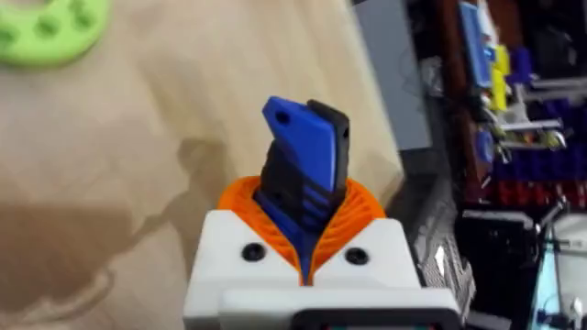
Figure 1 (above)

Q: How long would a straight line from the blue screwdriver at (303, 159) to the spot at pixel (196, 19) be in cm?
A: 17.2 centimetres
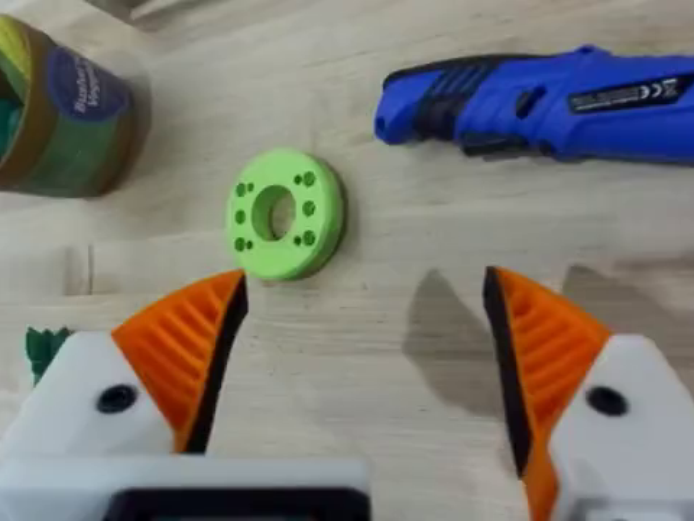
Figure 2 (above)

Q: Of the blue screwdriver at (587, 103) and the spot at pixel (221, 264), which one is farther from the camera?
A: the spot at pixel (221, 264)
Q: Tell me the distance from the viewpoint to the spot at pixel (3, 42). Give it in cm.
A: 37.9 centimetres
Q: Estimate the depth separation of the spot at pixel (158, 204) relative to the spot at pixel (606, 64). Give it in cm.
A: 20.1 centimetres
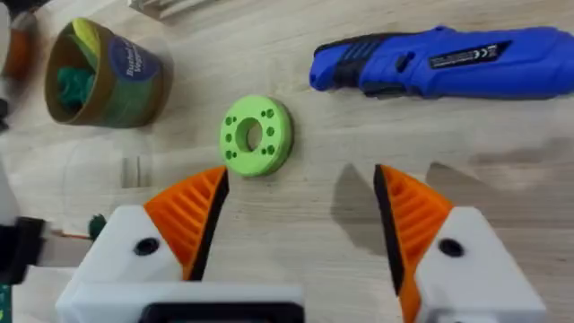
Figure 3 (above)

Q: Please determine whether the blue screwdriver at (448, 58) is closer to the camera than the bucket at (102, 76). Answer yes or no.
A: yes
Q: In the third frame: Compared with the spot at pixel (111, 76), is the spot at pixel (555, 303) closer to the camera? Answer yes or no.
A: yes
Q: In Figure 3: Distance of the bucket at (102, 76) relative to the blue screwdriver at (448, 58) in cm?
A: 36.7 centimetres
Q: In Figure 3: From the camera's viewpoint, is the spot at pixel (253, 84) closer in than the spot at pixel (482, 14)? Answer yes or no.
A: no
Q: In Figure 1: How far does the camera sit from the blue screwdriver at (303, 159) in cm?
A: 16.2 centimetres
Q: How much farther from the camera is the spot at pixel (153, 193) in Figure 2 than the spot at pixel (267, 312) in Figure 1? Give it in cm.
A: 34.9 centimetres
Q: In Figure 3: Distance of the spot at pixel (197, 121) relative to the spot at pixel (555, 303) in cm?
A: 39.3 centimetres
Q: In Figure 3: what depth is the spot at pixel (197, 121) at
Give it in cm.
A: 42.7 centimetres
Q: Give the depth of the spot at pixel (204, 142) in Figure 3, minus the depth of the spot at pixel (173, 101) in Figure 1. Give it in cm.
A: 17.4 centimetres
